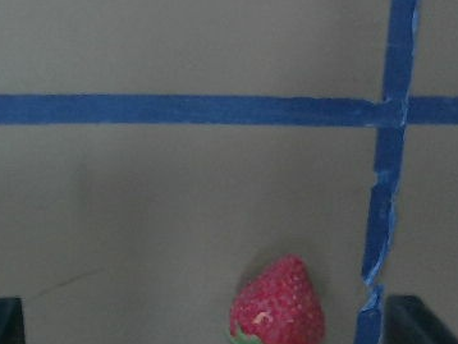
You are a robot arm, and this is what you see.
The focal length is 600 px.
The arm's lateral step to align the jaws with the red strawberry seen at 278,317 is 3 centimeters to the right.
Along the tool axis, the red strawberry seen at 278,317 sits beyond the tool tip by 3 centimeters.
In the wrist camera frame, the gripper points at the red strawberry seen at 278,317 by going down.
